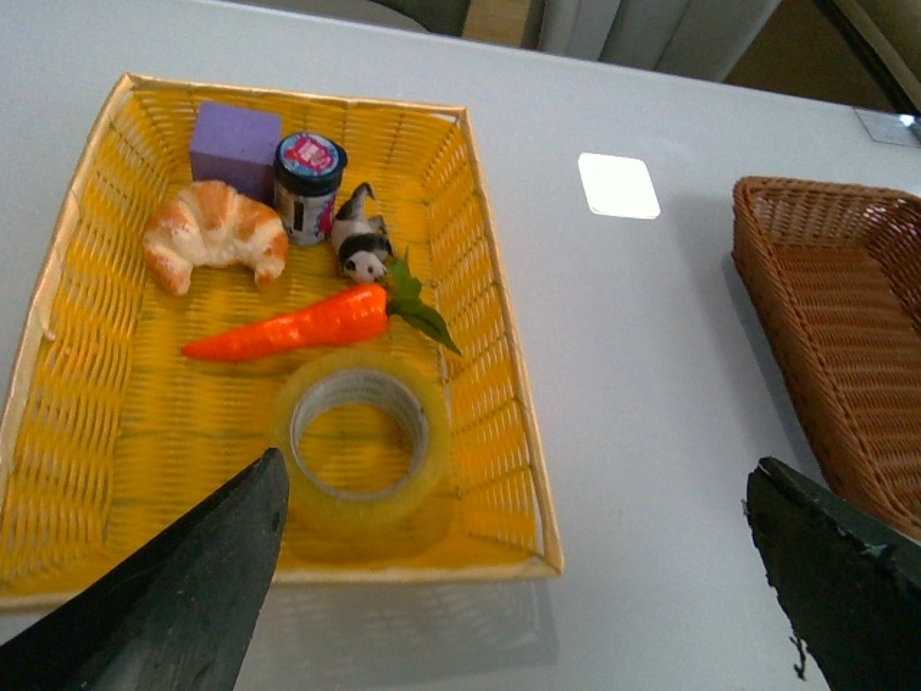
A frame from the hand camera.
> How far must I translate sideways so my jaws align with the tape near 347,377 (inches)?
3.1 left
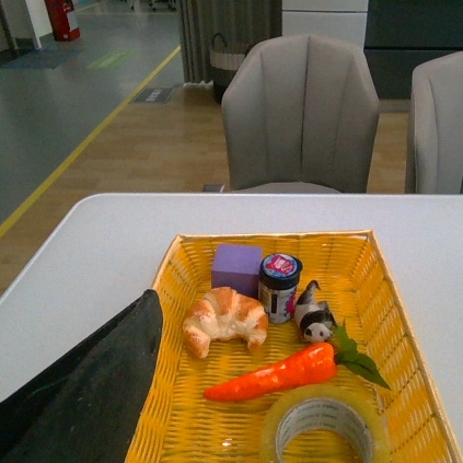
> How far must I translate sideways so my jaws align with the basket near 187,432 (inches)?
4.2 left
